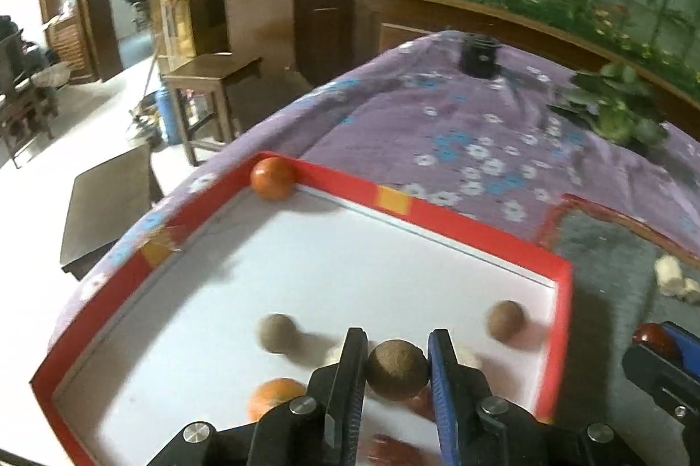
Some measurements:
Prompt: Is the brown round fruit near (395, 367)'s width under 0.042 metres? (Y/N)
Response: Y

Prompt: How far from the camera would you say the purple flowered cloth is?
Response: 0.353 metres

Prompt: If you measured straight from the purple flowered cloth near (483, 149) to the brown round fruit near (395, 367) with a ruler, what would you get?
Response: 0.301 metres

